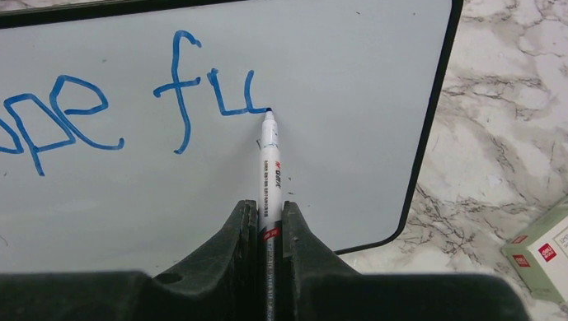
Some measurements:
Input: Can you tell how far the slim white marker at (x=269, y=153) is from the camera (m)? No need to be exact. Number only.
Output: 0.16
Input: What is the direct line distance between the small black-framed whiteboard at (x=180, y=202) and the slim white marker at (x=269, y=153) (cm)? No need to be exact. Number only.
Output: 9
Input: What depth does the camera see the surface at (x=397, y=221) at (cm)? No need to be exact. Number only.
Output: 28
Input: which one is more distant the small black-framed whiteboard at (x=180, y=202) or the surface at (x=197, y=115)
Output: small black-framed whiteboard at (x=180, y=202)
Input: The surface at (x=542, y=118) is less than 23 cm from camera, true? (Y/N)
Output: N
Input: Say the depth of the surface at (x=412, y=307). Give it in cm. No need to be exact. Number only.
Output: 3
